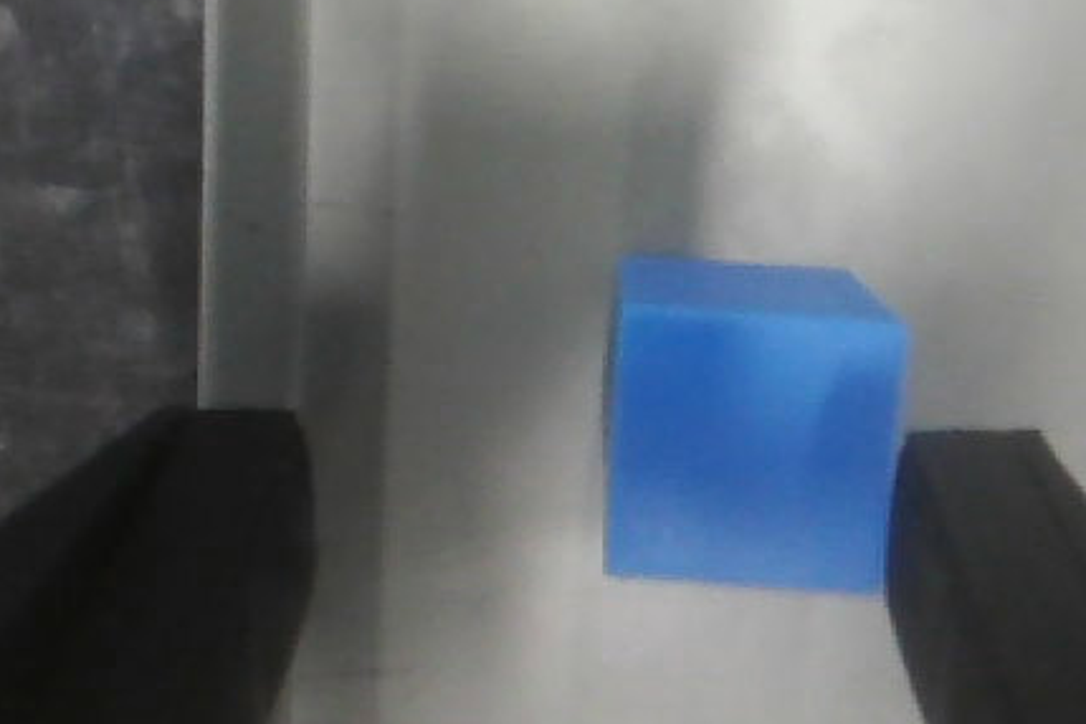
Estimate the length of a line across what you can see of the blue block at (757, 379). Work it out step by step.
Actual size: about 4.3 cm
Opposite edges: (742, 586), (766, 265)
Size in pixels = sqrt((766 - 742)^2 + (586 - 265)^2) = 322 px
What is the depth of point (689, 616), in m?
0.188
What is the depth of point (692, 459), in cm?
14.7
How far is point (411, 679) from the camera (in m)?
0.190
